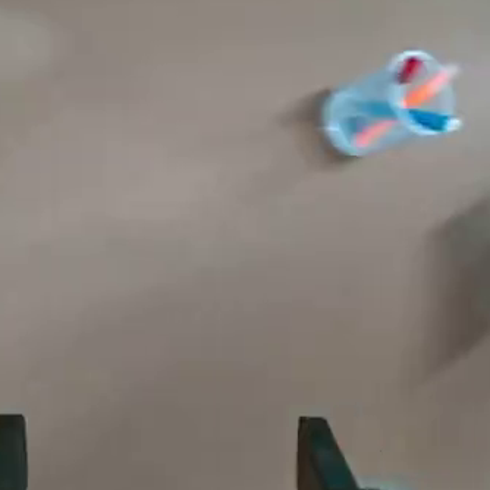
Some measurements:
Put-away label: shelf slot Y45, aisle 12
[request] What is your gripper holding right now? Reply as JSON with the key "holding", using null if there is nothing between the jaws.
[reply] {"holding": null}
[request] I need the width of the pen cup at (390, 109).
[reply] Looks like 3.4 inches.
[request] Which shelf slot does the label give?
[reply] Slot Y45
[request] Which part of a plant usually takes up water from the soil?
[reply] The roots
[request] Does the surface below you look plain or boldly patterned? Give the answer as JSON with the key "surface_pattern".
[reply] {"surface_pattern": "plain"}
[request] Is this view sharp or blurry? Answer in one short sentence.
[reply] The view is rather blurry.
